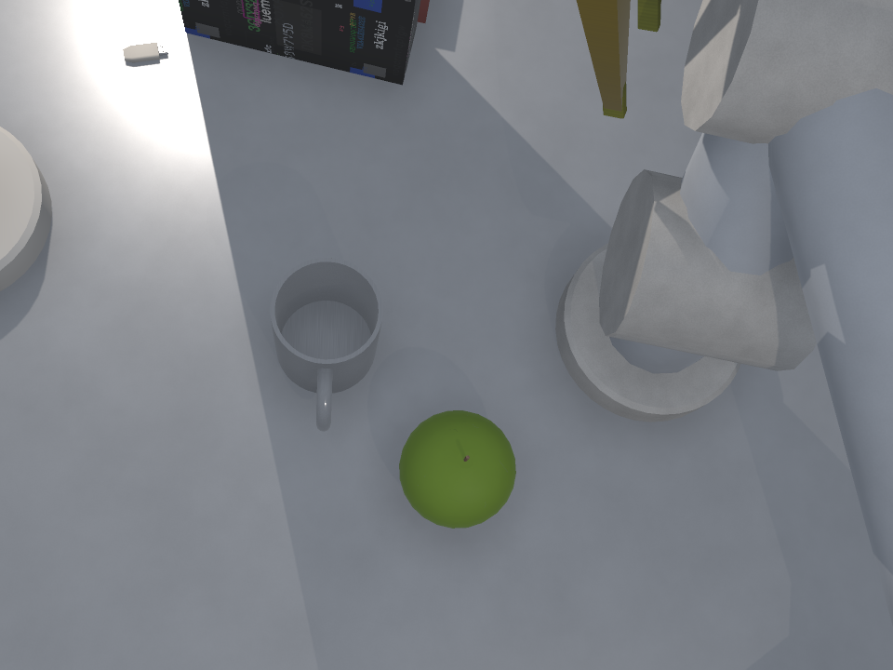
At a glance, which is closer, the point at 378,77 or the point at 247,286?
the point at 247,286

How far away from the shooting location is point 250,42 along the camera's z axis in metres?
0.760

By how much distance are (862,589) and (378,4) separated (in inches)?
22.17

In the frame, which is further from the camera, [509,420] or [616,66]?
[509,420]

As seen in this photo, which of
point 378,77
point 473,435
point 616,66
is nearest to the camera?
point 616,66

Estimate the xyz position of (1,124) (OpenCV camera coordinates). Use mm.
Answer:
(-343, -162, 723)

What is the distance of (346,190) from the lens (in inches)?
29.27

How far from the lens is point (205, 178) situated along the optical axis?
73.1 centimetres

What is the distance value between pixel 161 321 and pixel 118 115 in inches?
6.87

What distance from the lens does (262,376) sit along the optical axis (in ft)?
2.268

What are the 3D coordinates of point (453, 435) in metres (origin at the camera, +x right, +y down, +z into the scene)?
(0.005, 0.067, 0.623)

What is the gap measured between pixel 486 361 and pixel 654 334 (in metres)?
0.167

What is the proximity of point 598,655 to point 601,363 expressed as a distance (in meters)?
0.208

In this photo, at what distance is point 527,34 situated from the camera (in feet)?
2.649

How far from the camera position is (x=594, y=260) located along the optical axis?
71.5cm

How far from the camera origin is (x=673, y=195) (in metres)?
0.566

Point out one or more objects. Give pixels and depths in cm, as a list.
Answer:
- plug (144, 52): 75.0 cm

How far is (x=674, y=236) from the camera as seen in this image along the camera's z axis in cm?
55.3
